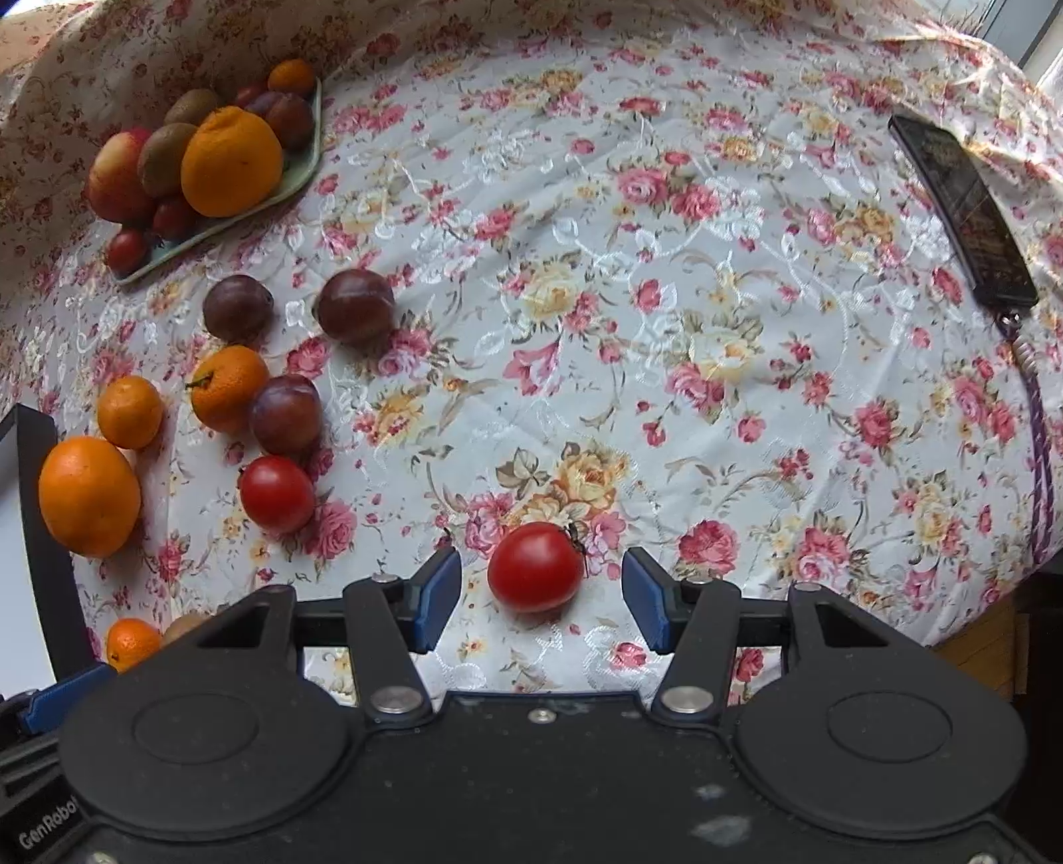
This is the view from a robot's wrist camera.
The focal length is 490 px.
Moving the kiwi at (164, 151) horizontally to reach the red tomato at (537, 565): right or left?
=> Right.
In the image, is the red tomato at (537, 565) up or down from the kiwi?
=> Down.
Estimate the width of the red tomato at (537, 565): is it above 2.4 inches?
=> No.
